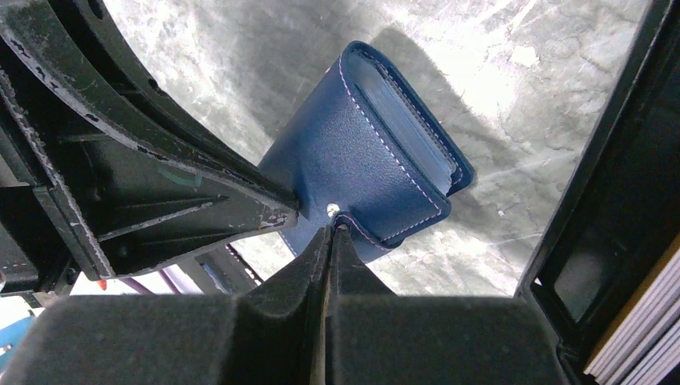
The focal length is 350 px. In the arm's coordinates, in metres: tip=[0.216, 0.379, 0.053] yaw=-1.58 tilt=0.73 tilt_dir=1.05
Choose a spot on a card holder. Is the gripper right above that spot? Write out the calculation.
Card holder: at (366, 158)
Where the gripper would land: (383, 196)
Error right in the picture: about 0.009 m (as if seen from straight overhead; perspective puts the point's pixel left of the landing spot)
Error up in the picture: about 0.034 m
Picture right, in the arm's axes = (cos(yaw), sin(yaw)) = (cos(-1.58), sin(-1.58)) = (-0.009, -1.000)
Picture up, in the arm's axes = (-sin(yaw), cos(yaw)) = (1.000, -0.009)
Move = error right * picture right + error up * picture up = 0.009 * (-0.009, -1.000) + 0.034 * (1.000, -0.009) = (0.034, -0.009) m
Goal = tip + move = (0.216, 0.379) + (0.034, -0.009) = (0.250, 0.370) m
Length of the move = sqrt(0.034^2 + (-0.009)^2) = 0.035 m
Lined up (within 0.02 m)? 0.035 >= 0.02, so no
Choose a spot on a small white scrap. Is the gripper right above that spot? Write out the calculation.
Small white scrap: at (523, 56)
Where the gripper would land: (383, 196)
Error right in the picture: about 0.049 m
Error up in the picture: about 0.072 m
Picture right, in the arm's axes = (cos(yaw), sin(yaw)) = (cos(-1.58), sin(-1.58)) = (-0.009, -1.000)
Picture up, in the arm's axes = (-sin(yaw), cos(yaw)) = (1.000, -0.009)
Move = error right * picture right + error up * picture up = 0.049 * (-0.009, -1.000) + 0.072 * (1.000, -0.009) = (0.072, -0.050) m
Goal = tip + move = (0.216, 0.379) + (0.072, -0.050) = (0.288, 0.329) m
Length of the move = sqrt(0.072^2 + (-0.050)^2) = 0.088 m
Lined up (within 0.02 m)? 0.088 >= 0.02, so no
